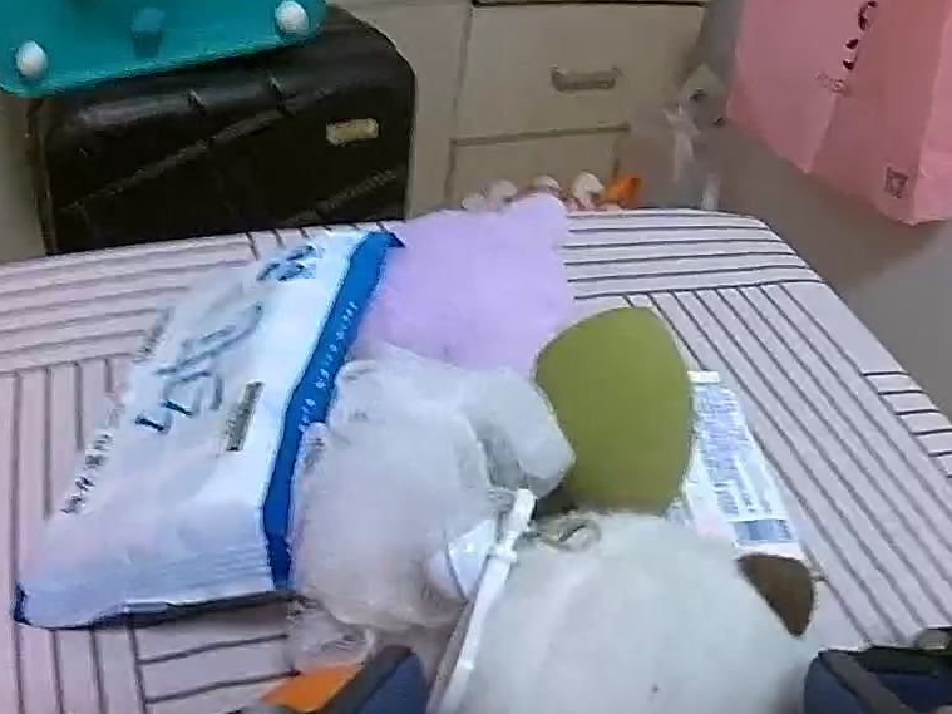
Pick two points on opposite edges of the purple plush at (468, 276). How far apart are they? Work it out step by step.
Physical size ≈ 5.4 cm
Endpoints: (386, 269), (568, 286)
Apparent size = √((568 - 386)² + (286 - 269)²) = 183 px
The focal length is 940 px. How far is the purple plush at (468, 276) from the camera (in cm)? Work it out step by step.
Distance from the camera = focal length × physical size / apparent size = 940 × 5.4 / 183 = 27.7 cm
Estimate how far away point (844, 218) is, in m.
0.99
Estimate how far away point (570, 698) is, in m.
0.14
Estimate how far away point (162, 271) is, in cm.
29.0
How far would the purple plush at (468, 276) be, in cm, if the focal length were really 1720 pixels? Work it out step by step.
Distance from the camera = focal length × physical size / apparent size = 1720 × 5.4 / 183 = 50.8 cm
